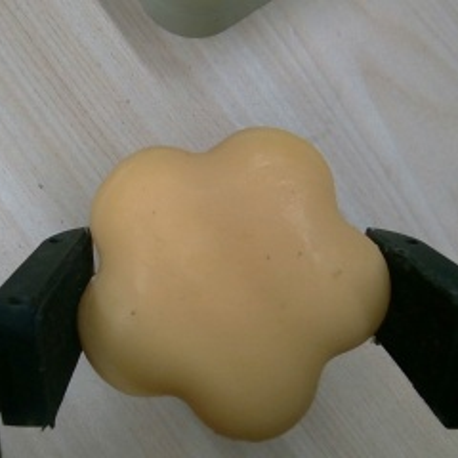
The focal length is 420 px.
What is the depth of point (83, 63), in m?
0.145
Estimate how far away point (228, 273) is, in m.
0.075
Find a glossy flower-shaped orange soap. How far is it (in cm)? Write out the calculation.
Location: (237, 292)
Edges: (93, 213), (371, 333)
Size in pixels = sqrt((371 - 93)^2 + (333 - 213)^2) = 303 px
Actual size: about 5.8 cm
Depth = focal length * actual size / size in pixels = 420 * 5.8 / 303 = 8.0 cm
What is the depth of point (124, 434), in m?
0.143
